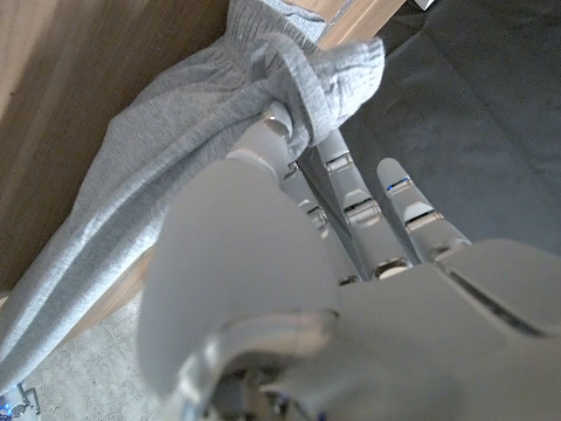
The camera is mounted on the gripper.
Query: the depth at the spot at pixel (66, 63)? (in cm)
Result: 19.1 centimetres.
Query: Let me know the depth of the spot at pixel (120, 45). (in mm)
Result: 211 millimetres.
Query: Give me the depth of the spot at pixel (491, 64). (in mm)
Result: 607 millimetres.
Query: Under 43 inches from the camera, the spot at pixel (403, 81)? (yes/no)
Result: Yes.
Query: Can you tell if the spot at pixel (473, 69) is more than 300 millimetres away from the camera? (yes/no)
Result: Yes.
